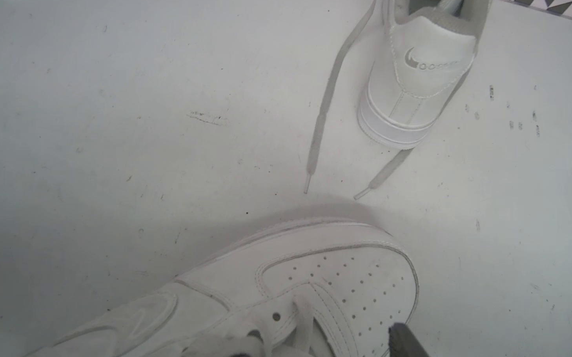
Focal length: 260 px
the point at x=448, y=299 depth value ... 0.208 m
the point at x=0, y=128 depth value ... 0.254 m
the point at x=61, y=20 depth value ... 0.308 m
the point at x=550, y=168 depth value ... 0.260 m
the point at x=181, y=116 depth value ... 0.265 m
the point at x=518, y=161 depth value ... 0.262 m
